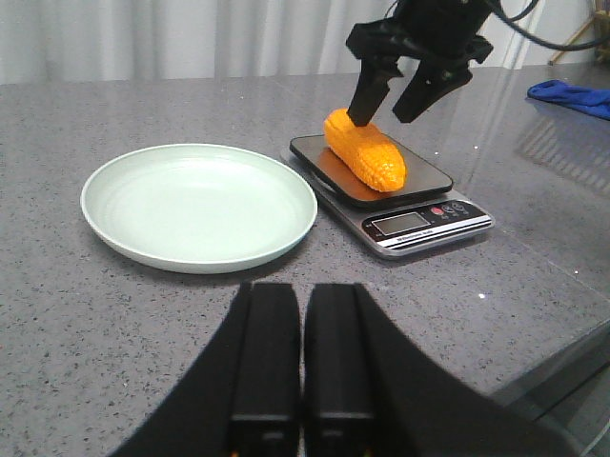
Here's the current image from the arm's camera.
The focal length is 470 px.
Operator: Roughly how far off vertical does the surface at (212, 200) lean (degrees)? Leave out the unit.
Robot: 89
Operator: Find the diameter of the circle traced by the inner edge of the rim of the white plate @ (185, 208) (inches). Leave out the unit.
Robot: 7.5
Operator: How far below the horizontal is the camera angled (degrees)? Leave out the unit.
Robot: 33
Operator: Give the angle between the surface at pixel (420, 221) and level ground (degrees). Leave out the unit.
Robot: 2
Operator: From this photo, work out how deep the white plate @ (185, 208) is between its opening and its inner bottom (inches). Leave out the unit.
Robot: 0.9
